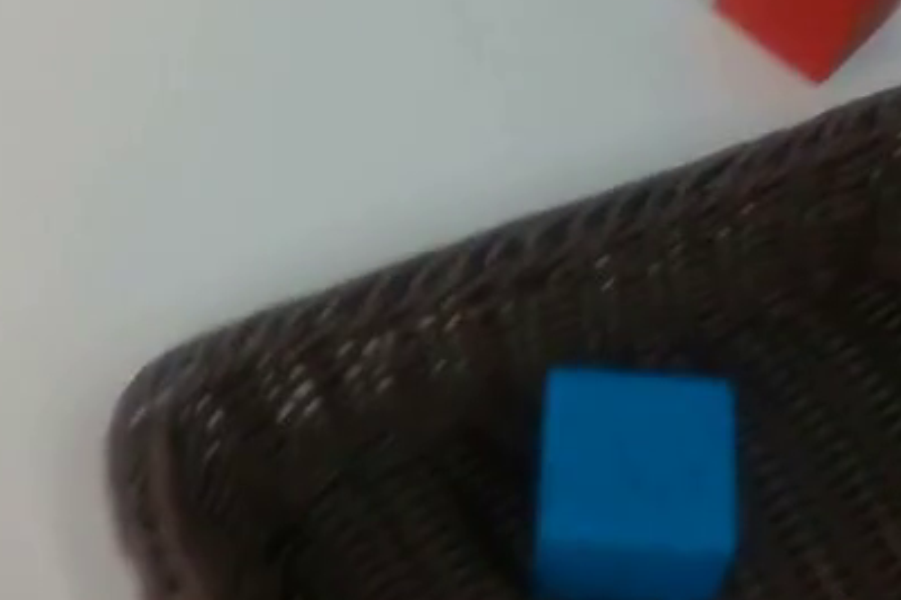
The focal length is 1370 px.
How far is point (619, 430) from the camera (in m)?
0.35
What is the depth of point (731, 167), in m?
0.39
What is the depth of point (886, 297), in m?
0.44
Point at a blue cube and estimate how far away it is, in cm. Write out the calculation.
Pixel: (636, 508)
Edges: (540, 488), (735, 488)
Span in pixels = 735 - 540 = 195 px
Actual span: about 4.9 cm
Distance = focal length * actual span / span in pixels = 1370 * 4.9 / 195 = 34.4 cm
